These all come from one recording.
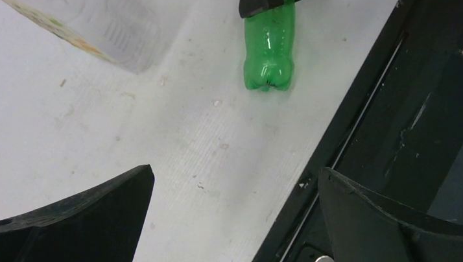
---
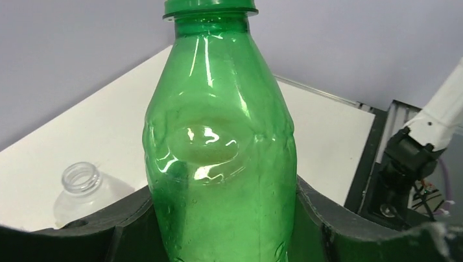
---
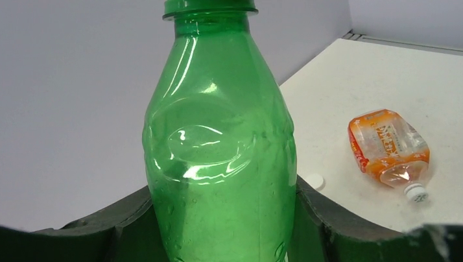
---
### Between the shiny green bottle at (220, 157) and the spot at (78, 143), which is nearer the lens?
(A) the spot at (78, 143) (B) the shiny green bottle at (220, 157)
(B)

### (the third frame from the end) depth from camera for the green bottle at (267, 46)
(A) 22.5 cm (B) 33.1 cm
(B)

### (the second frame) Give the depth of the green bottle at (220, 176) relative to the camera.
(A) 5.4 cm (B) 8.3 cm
(B)

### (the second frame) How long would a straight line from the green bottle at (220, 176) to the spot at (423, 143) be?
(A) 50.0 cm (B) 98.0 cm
(A)

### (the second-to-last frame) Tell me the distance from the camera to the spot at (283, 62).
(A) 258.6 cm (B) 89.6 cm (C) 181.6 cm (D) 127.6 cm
(B)

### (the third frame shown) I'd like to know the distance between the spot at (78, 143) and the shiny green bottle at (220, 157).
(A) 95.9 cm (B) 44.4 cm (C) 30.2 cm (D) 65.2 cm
(D)

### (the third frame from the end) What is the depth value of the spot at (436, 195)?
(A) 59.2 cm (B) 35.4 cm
(B)

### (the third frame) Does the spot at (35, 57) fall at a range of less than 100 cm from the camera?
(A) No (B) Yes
(B)

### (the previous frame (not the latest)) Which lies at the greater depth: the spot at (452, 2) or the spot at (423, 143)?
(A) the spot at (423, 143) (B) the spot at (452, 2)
(B)

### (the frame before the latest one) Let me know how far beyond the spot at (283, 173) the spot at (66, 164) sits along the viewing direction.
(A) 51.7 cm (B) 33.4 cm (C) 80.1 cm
(A)

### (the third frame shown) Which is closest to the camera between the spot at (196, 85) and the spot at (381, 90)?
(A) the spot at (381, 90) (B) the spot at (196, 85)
(B)

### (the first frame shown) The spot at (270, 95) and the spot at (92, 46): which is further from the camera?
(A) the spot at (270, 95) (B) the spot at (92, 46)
(A)

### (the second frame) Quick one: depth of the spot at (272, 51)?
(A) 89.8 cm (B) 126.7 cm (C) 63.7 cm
(A)

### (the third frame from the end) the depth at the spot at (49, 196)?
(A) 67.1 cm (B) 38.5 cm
(B)

